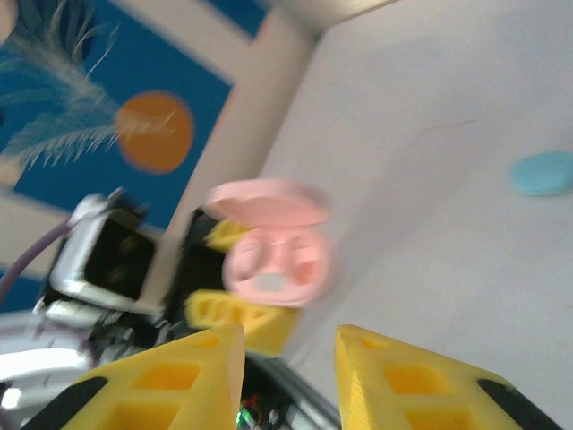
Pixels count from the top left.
- What's the left-right, up-down, front-back correction to get the jaws on the lid at column 255, row 202, in cm? No need to be exact. Just the number. Count left and up and forward as positive.
= [2, 0, 8]
- Determine the axial distance between the fingertips and the light blue oval case at column 543, row 174. Report lengths in cm. No need to be exact. Just the number.
= 27
- How far do the fingertips need to slide left or right to match up with the light blue oval case at column 543, row 174, in cm? No need to be exact. Just the number. Use signs: + is left.
= -26
